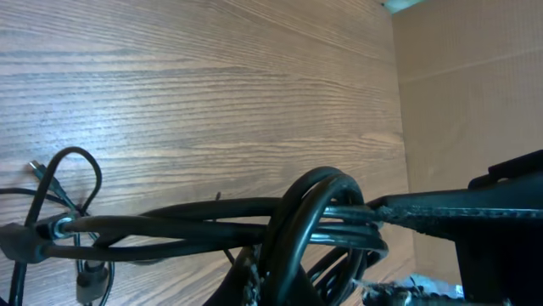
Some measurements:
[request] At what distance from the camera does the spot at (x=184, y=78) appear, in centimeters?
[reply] Approx. 37 centimeters.
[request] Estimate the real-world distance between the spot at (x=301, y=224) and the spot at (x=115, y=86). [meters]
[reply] Approx. 0.31 meters.
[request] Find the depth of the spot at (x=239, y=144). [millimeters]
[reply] Approx. 424 millimeters.
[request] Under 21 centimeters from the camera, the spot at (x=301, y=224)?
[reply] Yes.
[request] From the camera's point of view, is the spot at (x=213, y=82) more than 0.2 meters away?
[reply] Yes.
